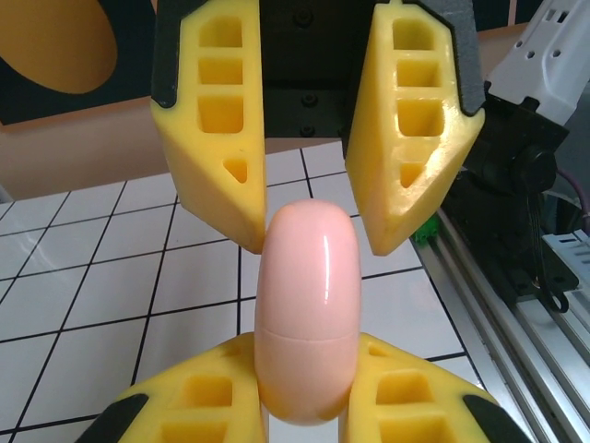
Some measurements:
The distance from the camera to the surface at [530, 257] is 36.0 centimeters.
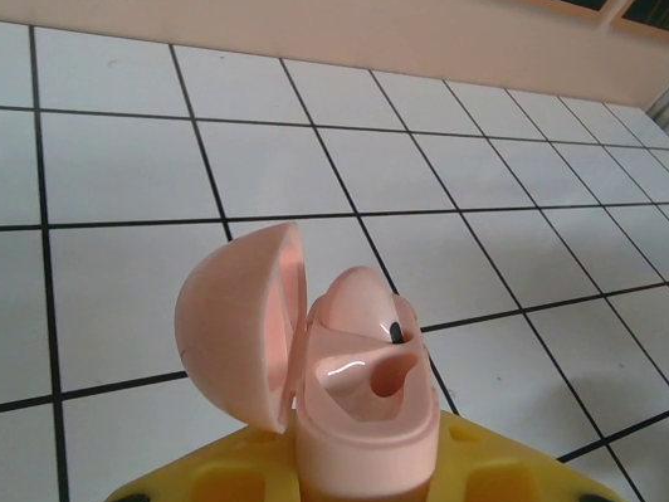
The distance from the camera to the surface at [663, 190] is 59.0 centimeters.
